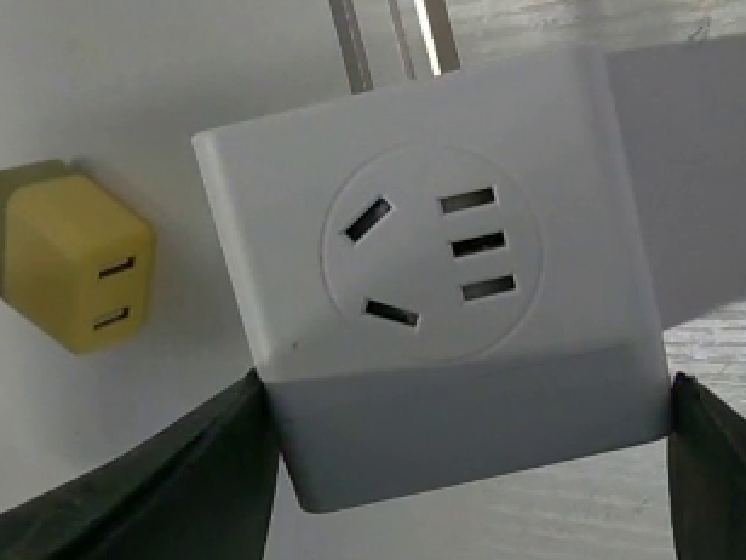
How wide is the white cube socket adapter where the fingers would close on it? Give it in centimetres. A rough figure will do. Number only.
5
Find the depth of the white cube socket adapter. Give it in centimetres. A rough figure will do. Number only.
13
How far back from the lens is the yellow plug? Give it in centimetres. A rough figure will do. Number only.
25
